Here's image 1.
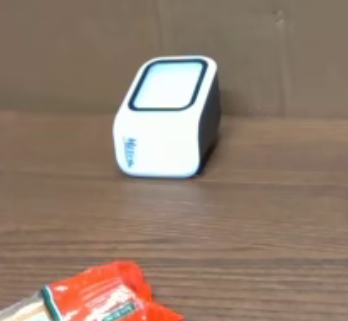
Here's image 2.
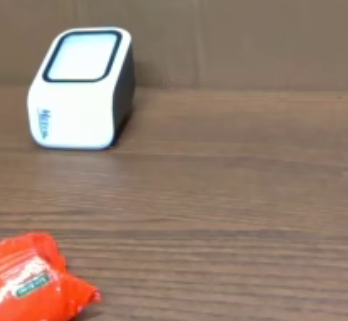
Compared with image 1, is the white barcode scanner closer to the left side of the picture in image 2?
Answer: yes
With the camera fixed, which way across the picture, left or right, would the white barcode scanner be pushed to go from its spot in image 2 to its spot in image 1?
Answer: right
